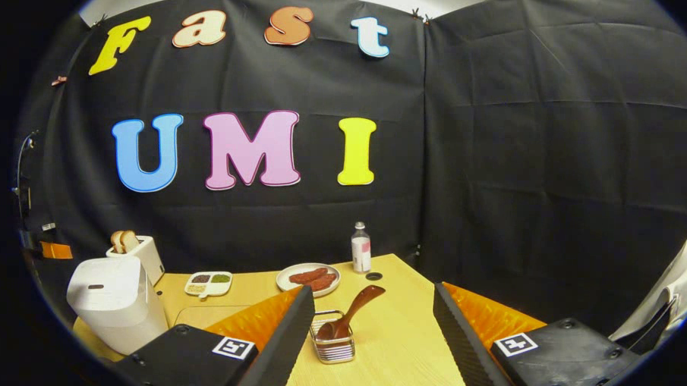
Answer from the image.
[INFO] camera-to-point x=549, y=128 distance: 62 cm
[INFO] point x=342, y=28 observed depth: 91 cm
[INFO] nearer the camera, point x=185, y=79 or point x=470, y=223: point x=185, y=79
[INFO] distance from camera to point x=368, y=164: 102 cm
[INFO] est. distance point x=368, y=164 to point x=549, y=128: 76 cm
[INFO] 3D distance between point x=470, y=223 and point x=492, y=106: 59 cm
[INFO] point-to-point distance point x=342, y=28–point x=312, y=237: 108 cm
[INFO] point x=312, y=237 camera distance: 97 cm
